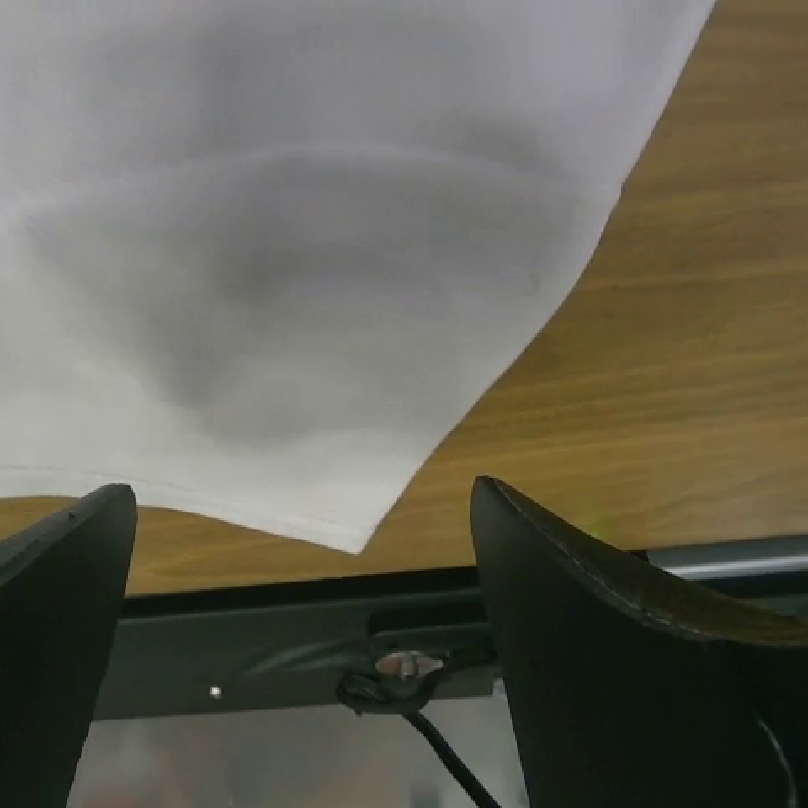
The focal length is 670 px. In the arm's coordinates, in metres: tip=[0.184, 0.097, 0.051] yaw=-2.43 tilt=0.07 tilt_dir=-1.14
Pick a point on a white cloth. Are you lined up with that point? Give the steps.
White cloth: pixel (211, 253)
Going straight down, the gripper lands at: (301, 406)
Gap right in the picture ≈ -0.016 m
Gap up in the picture ≈ 0.047 m
Picture right, in the arm's axes = (cos(yaw), sin(yaw)) = (cos(-2.43), sin(-2.43)) = (-0.757, -0.653)
Picture up, in the arm's axes = (-sin(yaw), cos(yaw)) = (0.653, -0.757)
Move = gap right · picture right + gap up · picture up = -0.016 · (-0.757, -0.653) + 0.047 · (0.653, -0.757) = (0.043, -0.025) m
Target = tip + move = (0.184, 0.097) + (0.043, -0.025) = (0.227, 0.072) m
Length of the move = √(0.043² + (-0.025)²) = 0.050 m
Lined up (within 0.02 m)? 0.050 ≥ 0.02, so no
